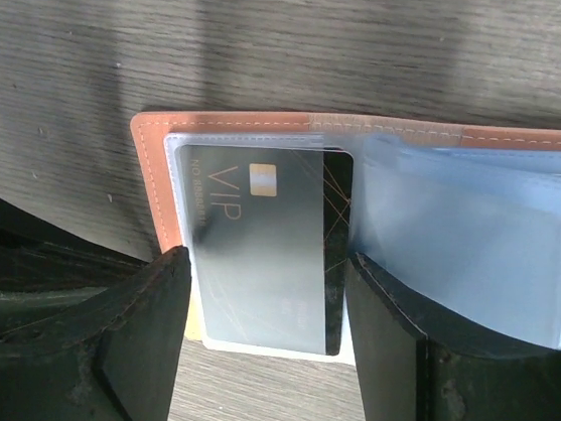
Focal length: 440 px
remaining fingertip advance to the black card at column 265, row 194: 1.1 centimeters.
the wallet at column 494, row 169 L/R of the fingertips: Right.
